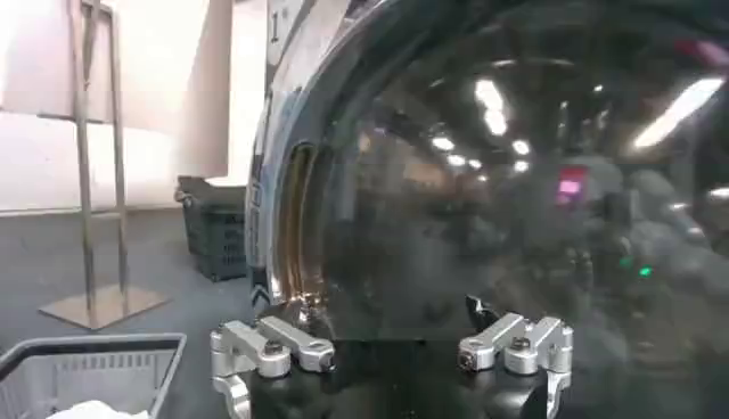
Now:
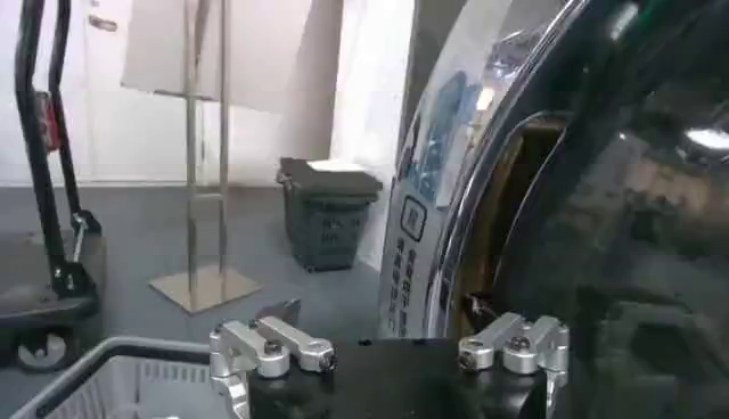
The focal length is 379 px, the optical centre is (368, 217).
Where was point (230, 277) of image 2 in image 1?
[132, 294]
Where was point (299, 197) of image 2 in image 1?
[199, 212]
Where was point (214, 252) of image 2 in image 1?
[114, 271]
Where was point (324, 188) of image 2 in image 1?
[223, 202]
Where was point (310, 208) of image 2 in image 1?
[211, 222]
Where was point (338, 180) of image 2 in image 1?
[236, 194]
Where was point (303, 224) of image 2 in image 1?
[206, 238]
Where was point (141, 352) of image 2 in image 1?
[58, 350]
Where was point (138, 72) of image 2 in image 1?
[20, 96]
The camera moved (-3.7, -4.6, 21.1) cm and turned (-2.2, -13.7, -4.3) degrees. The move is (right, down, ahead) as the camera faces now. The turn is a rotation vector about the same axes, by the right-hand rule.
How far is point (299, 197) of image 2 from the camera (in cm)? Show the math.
In image 1: (199, 212)
Lens distortion: small
With the camera's turn undone = (199, 212) rotated by (2.2, 13.7, 4.3) degrees = (300, 190)
Parallax in y = 190 - 197 = -7 px, too small to triangulate
Depth by eye ~ 162.8 cm
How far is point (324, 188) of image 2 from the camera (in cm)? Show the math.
In image 1: (223, 202)
Lens distortion: small
With the camera's turn undone = (223, 202) rotated by (2.2, 13.7, 4.3) degrees = (322, 182)
Parallax in y = 182 - 188 = -6 px, too small to triangulate
Depth by eye ~ 163.2 cm
